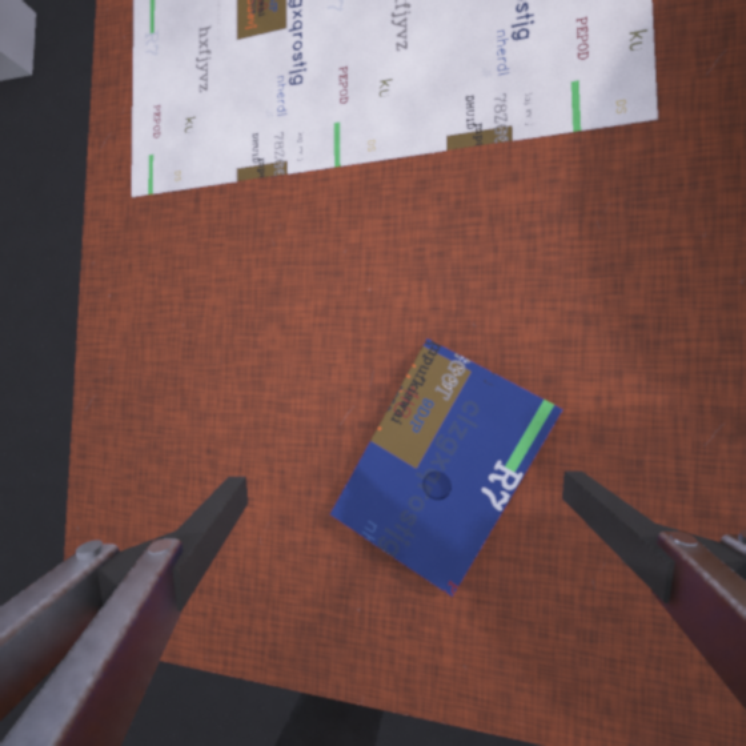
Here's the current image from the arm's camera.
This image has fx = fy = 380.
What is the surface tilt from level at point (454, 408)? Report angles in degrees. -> 0 deg
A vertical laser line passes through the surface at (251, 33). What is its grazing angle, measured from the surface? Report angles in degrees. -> 90 deg
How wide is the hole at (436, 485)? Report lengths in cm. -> 1.4 centimetres
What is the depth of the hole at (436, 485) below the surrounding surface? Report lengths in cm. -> 0.5 centimetres
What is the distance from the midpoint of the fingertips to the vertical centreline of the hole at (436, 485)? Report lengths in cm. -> 1.7 centimetres
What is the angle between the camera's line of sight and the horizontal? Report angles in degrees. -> 77 deg
